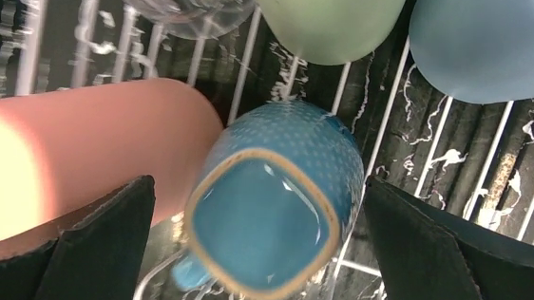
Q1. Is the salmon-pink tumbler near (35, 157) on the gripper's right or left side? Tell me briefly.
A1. Measured against the claw, the salmon-pink tumbler near (35, 157) lies left.

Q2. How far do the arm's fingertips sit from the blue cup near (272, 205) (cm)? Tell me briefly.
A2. Measured from the fingertips, the blue cup near (272, 205) is 2.5 cm away.

